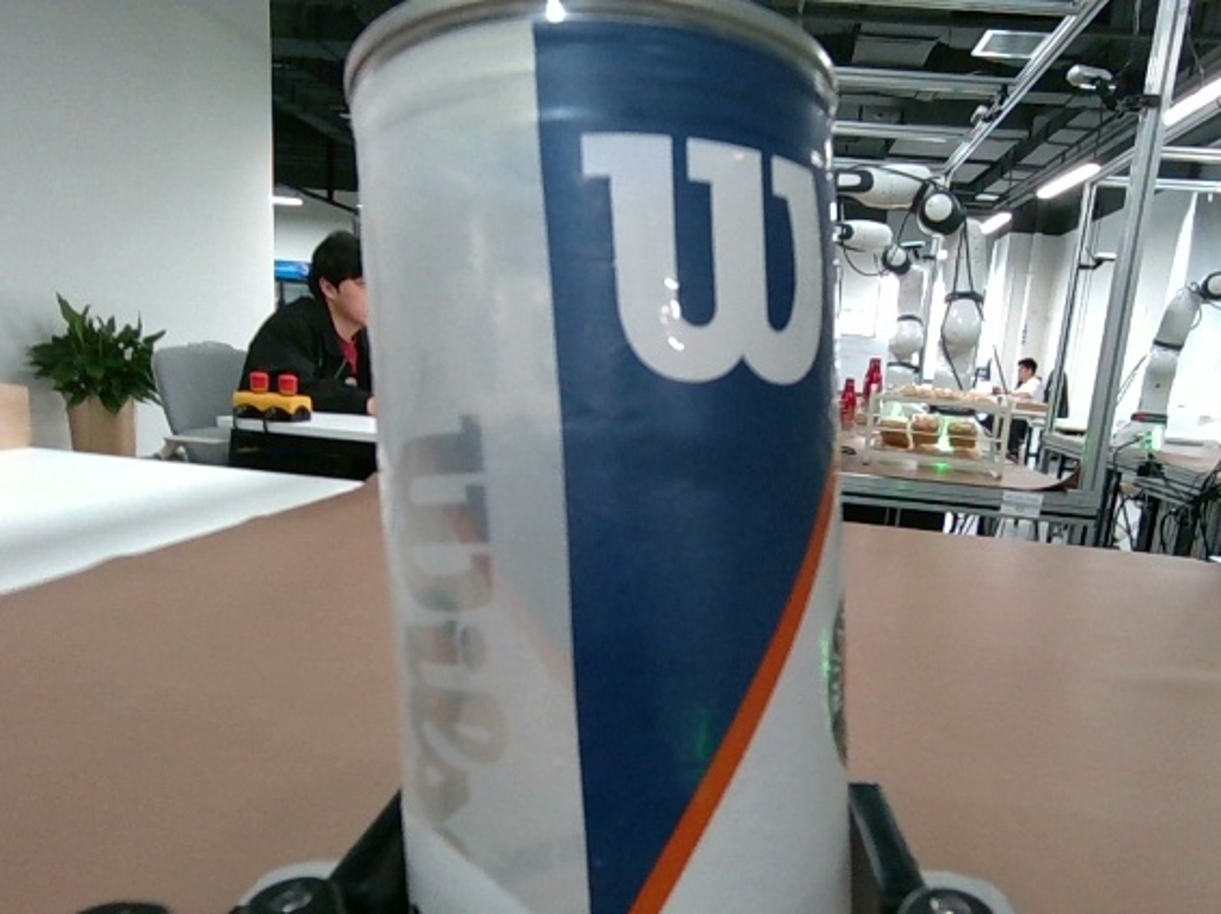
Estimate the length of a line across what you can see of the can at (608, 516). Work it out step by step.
Real size ≈ 6.4 cm
Edge pixels: (386, 526), (838, 507)
Apparent size = √((838 - 386)² + (526 - 507)²) = 452 px
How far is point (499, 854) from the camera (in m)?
0.111
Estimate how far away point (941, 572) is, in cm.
90.8
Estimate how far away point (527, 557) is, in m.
0.106
